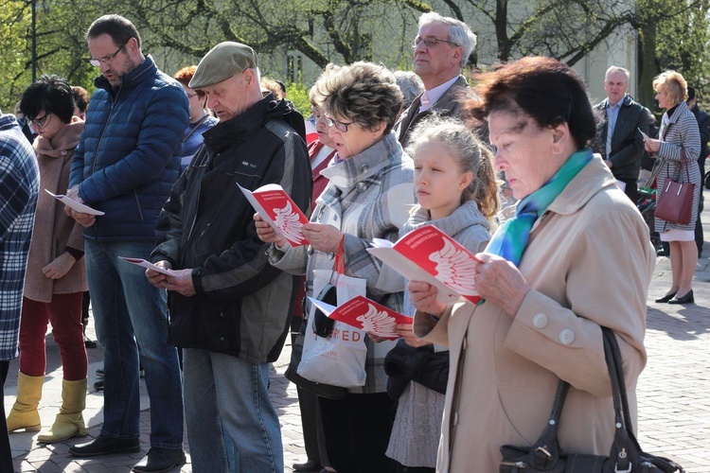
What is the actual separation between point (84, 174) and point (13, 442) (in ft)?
5.54

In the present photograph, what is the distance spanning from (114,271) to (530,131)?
594 cm

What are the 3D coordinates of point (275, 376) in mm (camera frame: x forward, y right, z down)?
(14532, -606, 1057)

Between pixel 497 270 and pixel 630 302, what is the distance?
0.32 meters

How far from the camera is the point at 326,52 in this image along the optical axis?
55170 millimetres

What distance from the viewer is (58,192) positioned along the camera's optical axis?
12046 millimetres

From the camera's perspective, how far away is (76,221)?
1146 cm

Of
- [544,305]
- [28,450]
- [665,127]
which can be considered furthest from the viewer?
[665,127]

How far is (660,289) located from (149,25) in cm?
2641

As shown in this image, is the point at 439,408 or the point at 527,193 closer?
the point at 527,193

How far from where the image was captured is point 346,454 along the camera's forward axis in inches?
313

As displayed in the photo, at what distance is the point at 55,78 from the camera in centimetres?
1205

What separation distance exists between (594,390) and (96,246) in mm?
6306

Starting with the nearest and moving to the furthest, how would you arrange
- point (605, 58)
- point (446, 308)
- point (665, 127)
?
point (446, 308), point (665, 127), point (605, 58)

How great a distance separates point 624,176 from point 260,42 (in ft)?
86.8

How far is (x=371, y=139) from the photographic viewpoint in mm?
7858

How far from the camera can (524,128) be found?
4.92 metres

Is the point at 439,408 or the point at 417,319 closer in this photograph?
the point at 417,319

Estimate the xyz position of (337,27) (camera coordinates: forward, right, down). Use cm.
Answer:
(4881, -45, -531)

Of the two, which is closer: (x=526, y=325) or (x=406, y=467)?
(x=526, y=325)

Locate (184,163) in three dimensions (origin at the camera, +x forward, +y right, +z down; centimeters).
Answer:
(1347, -120, -52)

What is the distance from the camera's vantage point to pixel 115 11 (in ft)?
157

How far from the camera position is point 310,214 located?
8.74 meters
